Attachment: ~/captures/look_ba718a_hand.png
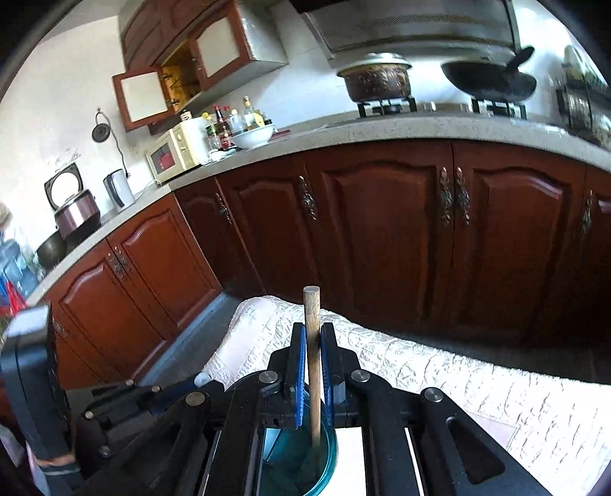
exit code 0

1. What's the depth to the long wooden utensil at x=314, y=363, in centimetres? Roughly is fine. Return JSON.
{"answer_cm": 12}
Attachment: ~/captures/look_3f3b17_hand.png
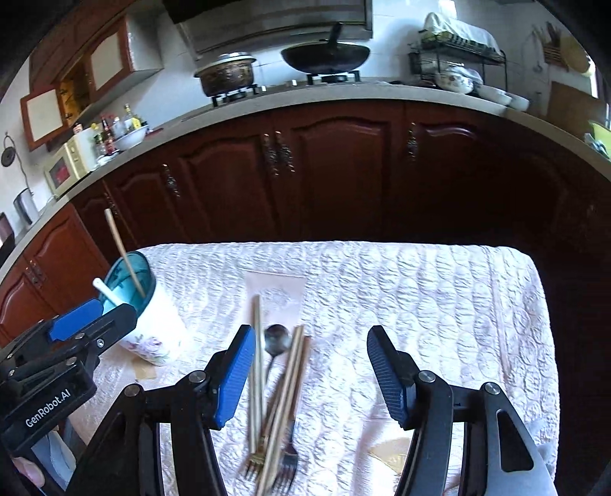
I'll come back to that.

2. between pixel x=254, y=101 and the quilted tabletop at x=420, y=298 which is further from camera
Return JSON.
{"answer": "pixel x=254, y=101"}
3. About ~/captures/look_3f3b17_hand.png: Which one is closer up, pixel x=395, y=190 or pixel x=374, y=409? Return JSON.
{"answer": "pixel x=374, y=409"}
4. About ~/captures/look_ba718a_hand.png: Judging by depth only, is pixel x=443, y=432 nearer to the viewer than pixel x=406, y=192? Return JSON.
{"answer": true}
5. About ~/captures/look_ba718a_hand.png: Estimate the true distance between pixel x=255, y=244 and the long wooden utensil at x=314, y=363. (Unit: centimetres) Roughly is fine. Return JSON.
{"answer_cm": 87}
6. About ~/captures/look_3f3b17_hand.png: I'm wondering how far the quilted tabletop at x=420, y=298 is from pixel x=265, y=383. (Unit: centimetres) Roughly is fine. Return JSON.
{"answer_cm": 23}
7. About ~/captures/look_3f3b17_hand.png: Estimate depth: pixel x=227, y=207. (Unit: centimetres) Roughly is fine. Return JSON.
{"answer_cm": 81}
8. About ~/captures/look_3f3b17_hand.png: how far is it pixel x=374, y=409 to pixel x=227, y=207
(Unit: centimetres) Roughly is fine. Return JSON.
{"answer_cm": 79}
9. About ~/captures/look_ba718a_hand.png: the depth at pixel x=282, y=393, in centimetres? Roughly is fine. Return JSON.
{"answer_cm": 7}
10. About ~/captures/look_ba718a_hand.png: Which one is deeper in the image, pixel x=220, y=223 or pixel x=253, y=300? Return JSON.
{"answer": "pixel x=220, y=223"}
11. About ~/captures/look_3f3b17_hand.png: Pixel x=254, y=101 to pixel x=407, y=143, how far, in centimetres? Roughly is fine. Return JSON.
{"answer_cm": 47}
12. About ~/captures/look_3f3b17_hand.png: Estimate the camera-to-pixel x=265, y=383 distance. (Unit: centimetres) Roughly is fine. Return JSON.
{"answer_cm": 27}
